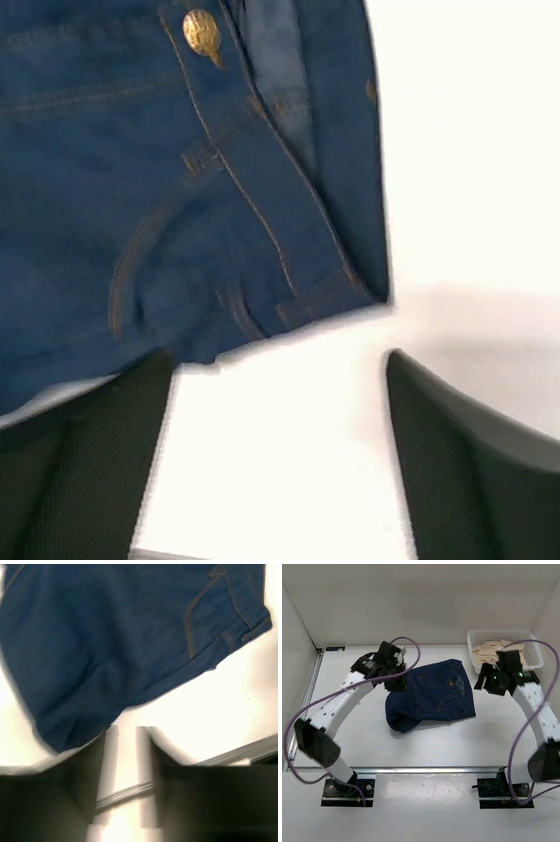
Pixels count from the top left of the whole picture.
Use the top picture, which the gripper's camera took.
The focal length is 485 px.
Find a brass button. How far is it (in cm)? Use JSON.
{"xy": [200, 31], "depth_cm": 29.2}
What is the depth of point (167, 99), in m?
0.311
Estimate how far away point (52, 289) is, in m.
0.324
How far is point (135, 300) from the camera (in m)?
0.329
